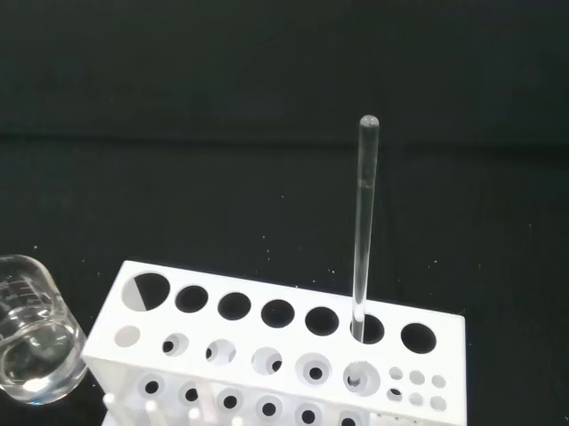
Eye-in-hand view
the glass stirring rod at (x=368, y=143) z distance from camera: 0.229 m
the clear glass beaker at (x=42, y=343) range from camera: 0.362 m
